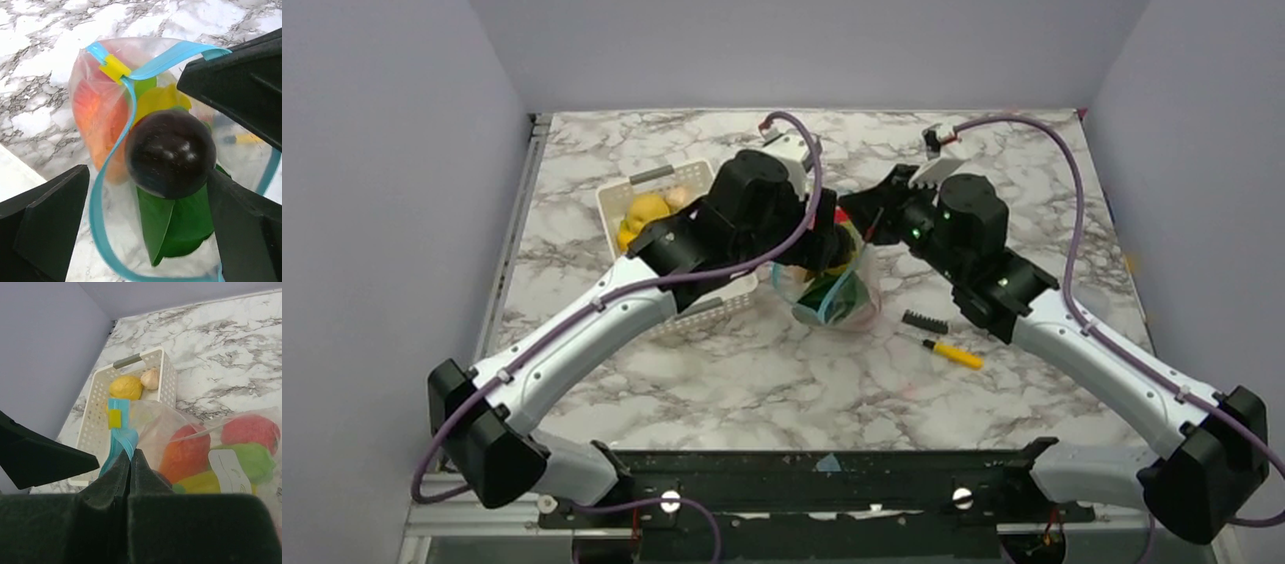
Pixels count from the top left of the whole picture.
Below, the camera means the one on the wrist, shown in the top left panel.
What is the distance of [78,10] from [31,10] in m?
0.075

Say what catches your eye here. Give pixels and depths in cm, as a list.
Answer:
- dark eggplant (169,152): 14.3 cm

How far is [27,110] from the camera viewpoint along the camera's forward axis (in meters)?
0.388

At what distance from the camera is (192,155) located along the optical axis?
0.468ft

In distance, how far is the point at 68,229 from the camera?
0.118 meters

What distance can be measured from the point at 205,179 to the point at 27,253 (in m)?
0.107

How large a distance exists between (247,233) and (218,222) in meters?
0.039

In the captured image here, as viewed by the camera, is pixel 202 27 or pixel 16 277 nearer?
pixel 16 277

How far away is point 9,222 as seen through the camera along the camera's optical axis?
0.239 ft

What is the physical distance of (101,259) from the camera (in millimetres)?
375

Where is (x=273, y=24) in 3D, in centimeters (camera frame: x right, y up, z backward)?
(28.0, 24.7, -49.4)

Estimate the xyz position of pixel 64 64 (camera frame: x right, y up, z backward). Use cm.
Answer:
(-12.6, 12.7, -40.9)

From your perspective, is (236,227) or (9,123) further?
(9,123)

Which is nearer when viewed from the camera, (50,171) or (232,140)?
(50,171)

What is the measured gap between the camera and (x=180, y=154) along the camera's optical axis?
14.2cm

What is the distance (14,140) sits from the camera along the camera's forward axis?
379 mm

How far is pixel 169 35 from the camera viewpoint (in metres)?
0.448

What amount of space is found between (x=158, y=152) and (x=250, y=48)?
0.073 metres
